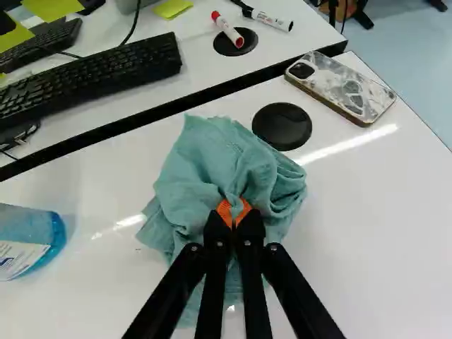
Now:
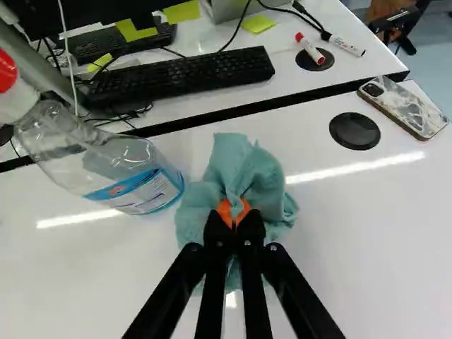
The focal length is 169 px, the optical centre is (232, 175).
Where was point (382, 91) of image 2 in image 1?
[313, 70]
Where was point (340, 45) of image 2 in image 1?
[263, 20]
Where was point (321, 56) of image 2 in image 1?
[239, 36]
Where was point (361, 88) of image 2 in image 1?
[288, 70]
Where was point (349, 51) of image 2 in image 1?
[274, 26]
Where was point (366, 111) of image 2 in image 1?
[296, 99]
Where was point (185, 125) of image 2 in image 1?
[79, 145]
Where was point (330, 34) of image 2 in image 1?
[251, 9]
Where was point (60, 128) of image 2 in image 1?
out of view
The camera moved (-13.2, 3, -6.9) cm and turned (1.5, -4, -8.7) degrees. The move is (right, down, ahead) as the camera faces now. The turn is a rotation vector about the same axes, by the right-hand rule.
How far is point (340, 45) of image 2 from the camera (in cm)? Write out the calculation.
In image 1: (263, 20)
Lens distortion: small
With the camera's turn undone = (263, 20) rotated by (-1.5, 4, 8.7) degrees = (297, 32)
Shift in x = 297 − 340 = -43 px
Pixels from centre = 297 − 232 = 65 px
Depth = (focal length × move right − pixels from centre × move ahead) / shift = (169 × (-13.2) − 65 × (-6.9)) / (-43) = (-2230.8 − (-448.5)) / (-43) = -1782.3 / (-43) = 41.4 cm
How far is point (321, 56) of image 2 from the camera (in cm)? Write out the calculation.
In image 1: (239, 36)
Lens distortion: small
With the camera's turn undone = (239, 36) rotated by (-1.5, 4, 8.7) degrees = (271, 45)
Shift in x = 271 − 321 = -50 px
Pixels from centre = 271 − 232 = 39 px
Depth = (focal length × move right − pixels from centre × move ahead) / shift = (169 × (-13.2) − 39 × (-6.9)) / (-50) = (-2230.8 − (-269.1)) / (-50) = -1961.7 / (-50) = 39.2 cm
